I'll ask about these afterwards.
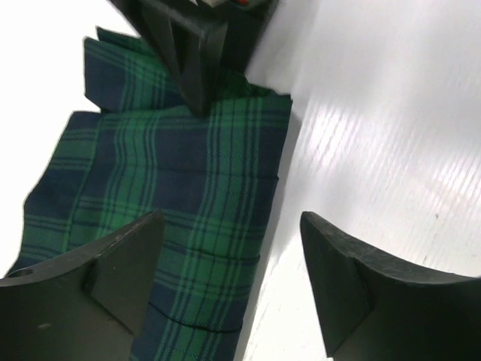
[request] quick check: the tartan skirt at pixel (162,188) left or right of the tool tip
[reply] left
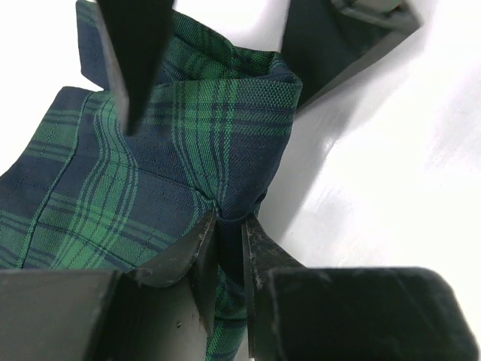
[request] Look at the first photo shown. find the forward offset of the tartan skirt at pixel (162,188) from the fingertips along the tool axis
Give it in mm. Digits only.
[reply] 57
